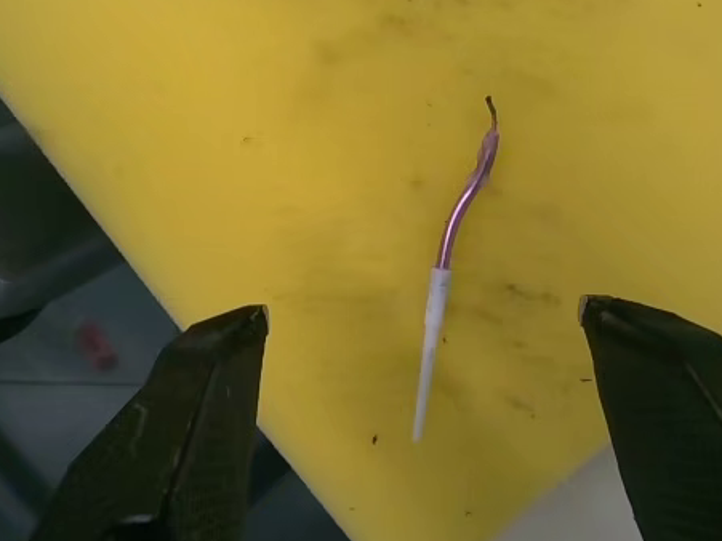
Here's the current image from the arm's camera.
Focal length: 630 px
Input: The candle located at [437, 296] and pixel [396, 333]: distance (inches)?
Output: 0.5 in.
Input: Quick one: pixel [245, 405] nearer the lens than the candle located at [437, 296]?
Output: Yep.
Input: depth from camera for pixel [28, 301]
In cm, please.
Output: 33.0 cm.
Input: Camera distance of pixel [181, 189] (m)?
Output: 0.153 m.
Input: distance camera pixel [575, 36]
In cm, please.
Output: 14.3 cm.
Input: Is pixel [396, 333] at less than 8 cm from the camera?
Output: Nope.
